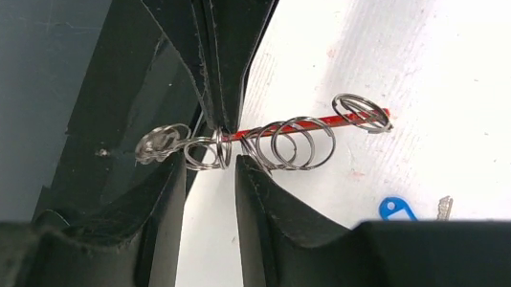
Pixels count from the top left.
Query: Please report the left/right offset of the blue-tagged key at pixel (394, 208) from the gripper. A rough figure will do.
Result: 0.14 m right
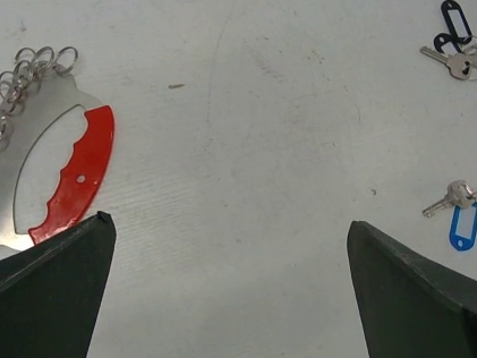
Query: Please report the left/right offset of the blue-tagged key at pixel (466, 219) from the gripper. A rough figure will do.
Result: 0.20 m right
